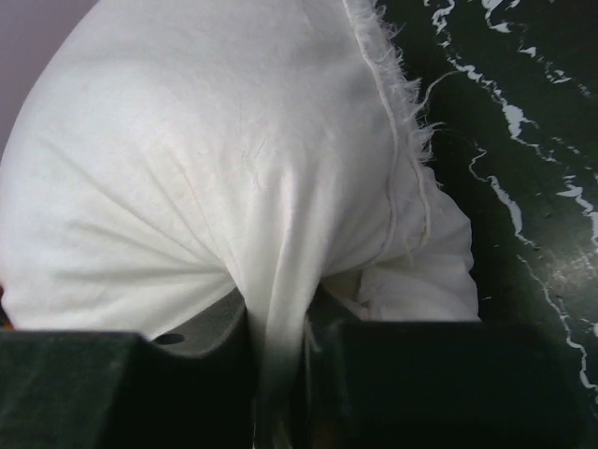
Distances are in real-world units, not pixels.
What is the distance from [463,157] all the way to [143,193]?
253 millimetres

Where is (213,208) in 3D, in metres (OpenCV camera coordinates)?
(-0.030, -0.007, 0.126)

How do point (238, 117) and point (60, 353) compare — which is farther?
point (238, 117)

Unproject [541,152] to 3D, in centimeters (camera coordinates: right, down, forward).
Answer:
(17.4, -5.5, 26.2)

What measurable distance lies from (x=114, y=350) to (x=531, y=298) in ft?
0.922

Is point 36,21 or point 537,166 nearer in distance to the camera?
point 537,166

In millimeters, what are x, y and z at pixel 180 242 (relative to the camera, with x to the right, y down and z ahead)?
(-44, 6, 137)

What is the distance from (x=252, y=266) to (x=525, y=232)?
22.9cm

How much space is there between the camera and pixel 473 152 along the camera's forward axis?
0.293 meters

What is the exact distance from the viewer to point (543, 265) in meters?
0.250

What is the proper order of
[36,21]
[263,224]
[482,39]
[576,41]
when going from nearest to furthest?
[263,224]
[576,41]
[482,39]
[36,21]

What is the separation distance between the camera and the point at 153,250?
0.471 feet

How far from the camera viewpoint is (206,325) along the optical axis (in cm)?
8.8

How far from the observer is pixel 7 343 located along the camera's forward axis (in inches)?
1.47

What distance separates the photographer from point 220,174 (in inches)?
4.97

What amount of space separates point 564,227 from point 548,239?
0.012 meters

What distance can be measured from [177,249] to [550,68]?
29.1cm

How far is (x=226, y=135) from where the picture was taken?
12.8 cm

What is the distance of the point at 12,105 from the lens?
1.616ft

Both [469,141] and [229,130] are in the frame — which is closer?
[229,130]

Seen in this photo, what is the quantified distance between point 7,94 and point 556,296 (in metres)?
0.642

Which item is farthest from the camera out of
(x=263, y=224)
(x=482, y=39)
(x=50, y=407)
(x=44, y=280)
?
(x=482, y=39)

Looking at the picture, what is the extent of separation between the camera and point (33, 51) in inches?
17.34
